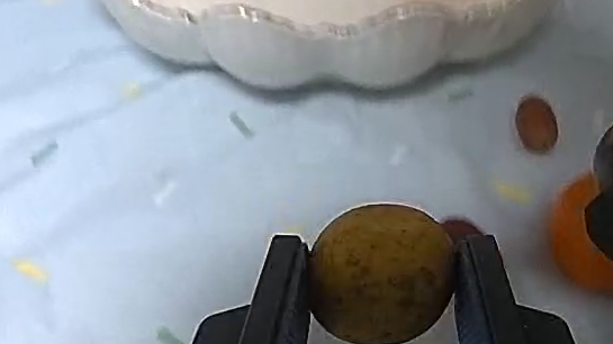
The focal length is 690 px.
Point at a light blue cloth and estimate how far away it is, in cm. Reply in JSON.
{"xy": [75, 171], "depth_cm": 27.2}
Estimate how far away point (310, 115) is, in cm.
30.9
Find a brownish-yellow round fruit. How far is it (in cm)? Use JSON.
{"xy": [381, 272], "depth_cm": 11.0}
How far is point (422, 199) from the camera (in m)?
0.272
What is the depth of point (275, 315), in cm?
9.1
